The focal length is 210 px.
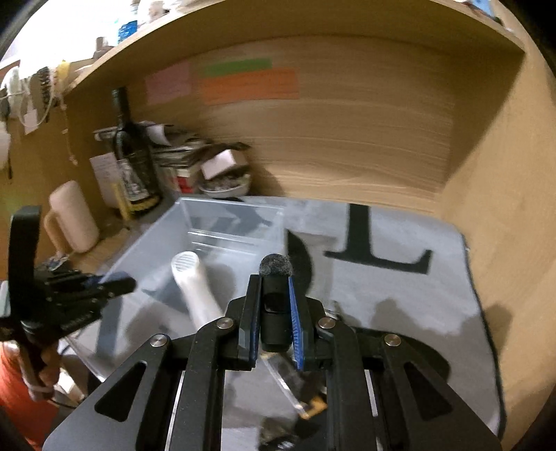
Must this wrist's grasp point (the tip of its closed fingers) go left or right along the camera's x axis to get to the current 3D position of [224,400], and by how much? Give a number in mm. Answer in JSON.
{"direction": "left", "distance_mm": 45}

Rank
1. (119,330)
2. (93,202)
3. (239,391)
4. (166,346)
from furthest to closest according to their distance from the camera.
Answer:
(93,202), (119,330), (239,391), (166,346)

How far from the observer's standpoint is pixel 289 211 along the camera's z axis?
0.389 metres

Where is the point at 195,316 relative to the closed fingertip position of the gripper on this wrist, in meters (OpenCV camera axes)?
(-0.081, 0.053, 0.072)

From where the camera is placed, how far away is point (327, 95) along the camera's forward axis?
1.085 feet

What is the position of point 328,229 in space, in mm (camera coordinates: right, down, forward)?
(92, -1, 343)

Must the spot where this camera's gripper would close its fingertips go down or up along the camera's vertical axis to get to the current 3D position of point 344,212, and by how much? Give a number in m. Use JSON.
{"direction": "up", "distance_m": 0.069}

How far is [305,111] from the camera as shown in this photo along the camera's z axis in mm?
362

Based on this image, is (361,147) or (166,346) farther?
(361,147)

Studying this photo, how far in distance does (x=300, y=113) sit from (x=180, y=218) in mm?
290

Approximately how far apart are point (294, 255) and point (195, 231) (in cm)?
16.2

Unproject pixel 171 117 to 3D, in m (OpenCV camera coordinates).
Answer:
(-0.250, -0.281, 0.437)

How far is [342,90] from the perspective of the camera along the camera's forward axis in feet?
1.037

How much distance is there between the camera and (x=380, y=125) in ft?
1.083

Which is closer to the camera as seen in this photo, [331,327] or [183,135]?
[331,327]

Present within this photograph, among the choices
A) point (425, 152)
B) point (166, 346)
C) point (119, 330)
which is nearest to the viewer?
point (166, 346)

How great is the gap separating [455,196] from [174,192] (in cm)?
56.5

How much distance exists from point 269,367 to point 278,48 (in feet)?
1.597

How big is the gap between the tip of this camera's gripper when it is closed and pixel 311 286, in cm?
14.1

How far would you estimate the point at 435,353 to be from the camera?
0.504ft

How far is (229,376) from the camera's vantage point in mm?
170

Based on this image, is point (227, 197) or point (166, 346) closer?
point (166, 346)

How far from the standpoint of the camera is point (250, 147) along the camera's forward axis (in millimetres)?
438

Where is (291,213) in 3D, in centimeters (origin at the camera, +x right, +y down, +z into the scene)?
(3.5, -3.1, 38.5)

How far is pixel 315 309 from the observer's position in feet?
0.302

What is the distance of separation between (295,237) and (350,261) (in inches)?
3.67

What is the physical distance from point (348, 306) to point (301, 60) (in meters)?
0.409
